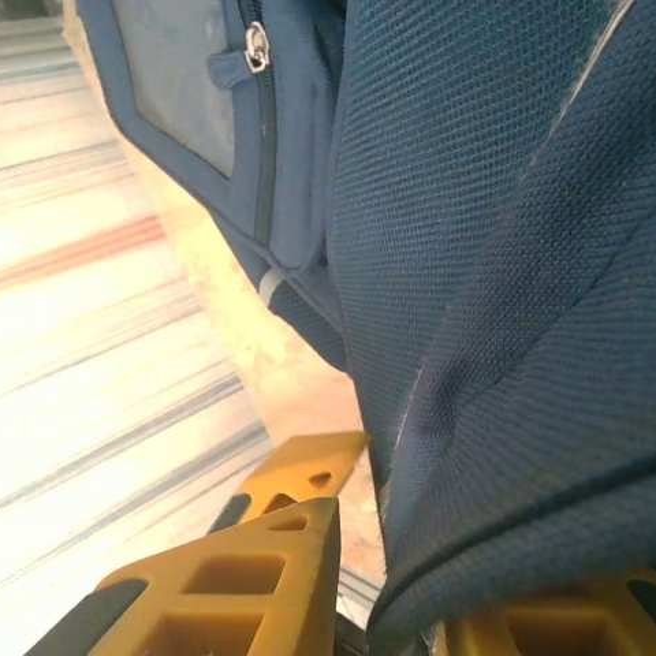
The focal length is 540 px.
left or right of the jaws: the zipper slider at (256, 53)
left
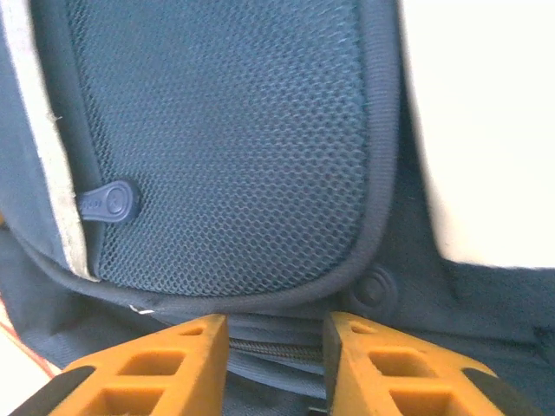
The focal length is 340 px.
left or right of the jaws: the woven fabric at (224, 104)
left
